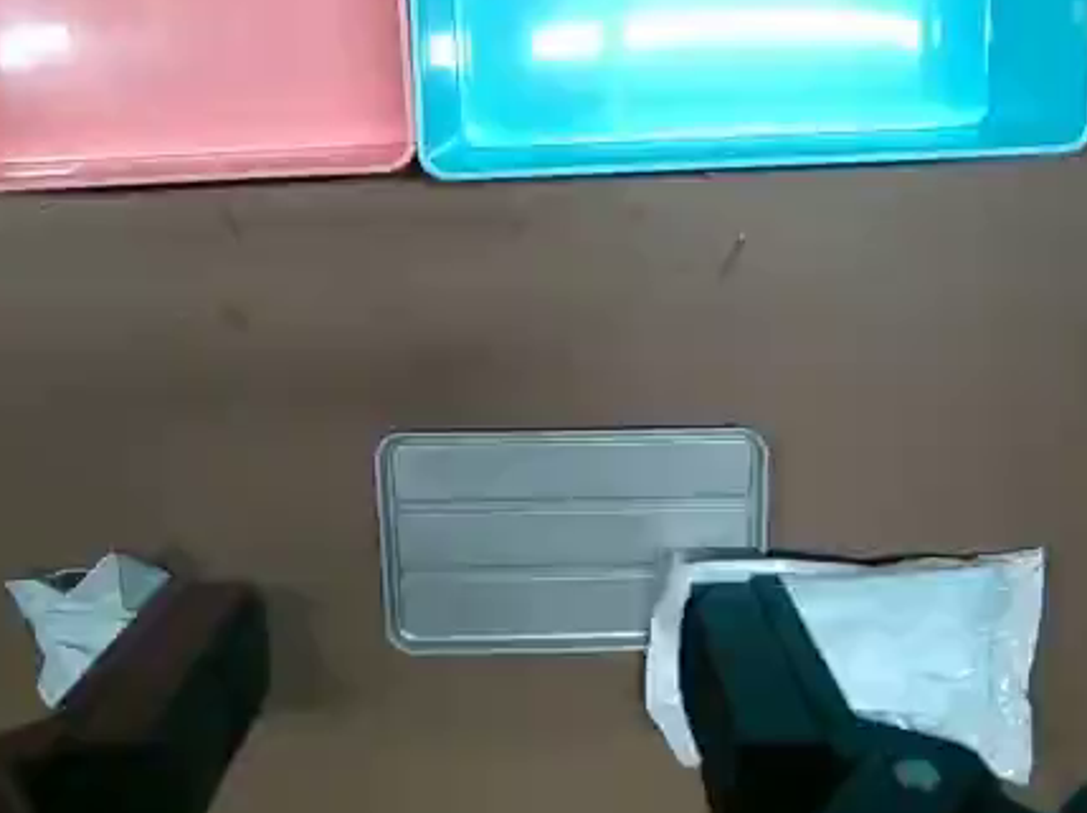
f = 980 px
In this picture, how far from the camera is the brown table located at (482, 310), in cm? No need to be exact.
59
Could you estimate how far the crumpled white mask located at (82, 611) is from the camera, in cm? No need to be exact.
61
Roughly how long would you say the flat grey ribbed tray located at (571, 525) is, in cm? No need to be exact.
24
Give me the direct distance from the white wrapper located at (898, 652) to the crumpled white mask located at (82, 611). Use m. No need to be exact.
0.51
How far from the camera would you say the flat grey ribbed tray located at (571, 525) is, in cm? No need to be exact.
61
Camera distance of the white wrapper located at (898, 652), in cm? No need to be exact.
60
